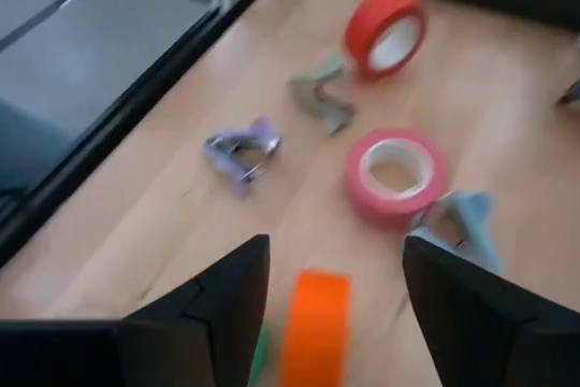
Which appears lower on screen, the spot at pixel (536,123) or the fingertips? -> The fingertips.
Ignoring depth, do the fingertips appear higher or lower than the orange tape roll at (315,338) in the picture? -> Higher.
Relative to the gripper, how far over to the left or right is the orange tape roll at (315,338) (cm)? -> 0.8 cm left.
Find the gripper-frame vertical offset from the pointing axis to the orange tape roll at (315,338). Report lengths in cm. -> 4.5 cm down.
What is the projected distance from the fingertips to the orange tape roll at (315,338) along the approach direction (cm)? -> Around 1.2 cm.
